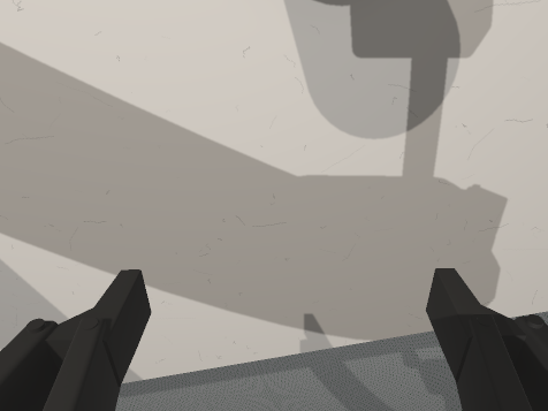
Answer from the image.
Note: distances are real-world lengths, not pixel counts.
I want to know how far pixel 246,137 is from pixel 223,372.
158 cm
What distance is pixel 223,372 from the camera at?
166 cm
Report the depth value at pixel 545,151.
26 cm
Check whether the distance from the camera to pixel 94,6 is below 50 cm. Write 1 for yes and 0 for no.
1
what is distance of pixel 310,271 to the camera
32 cm
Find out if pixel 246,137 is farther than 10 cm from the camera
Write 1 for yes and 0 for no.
1
